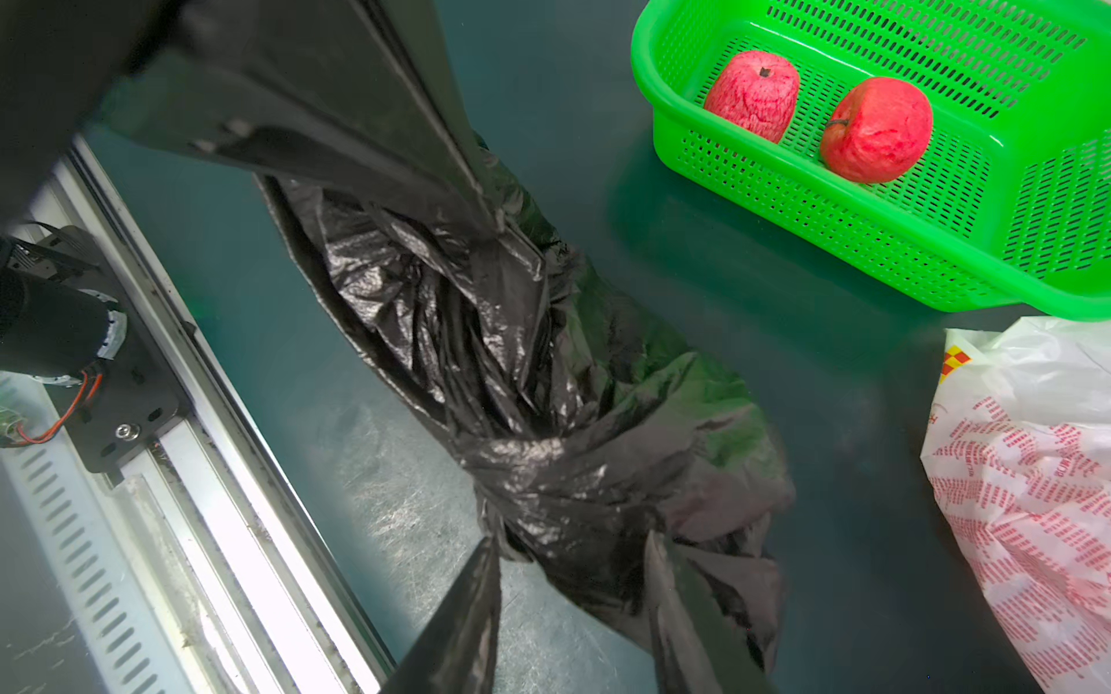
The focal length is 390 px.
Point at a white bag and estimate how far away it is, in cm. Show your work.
Pixel: (1016, 451)
Endpoints: (1016, 322), (1016, 648)
Size in pixels = 648 - 322 = 326 px
Real size ≈ 20.9 cm
Distance from the camera = focal length · real size / size in pixels = 390 · 20.9 / 326 = 25.0 cm
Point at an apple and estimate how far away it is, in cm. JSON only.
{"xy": [881, 124], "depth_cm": 31.1}
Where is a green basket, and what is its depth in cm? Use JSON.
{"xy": [989, 229], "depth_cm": 36.2}
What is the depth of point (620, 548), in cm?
11.9
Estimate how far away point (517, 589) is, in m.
0.28
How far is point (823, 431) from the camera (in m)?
0.32
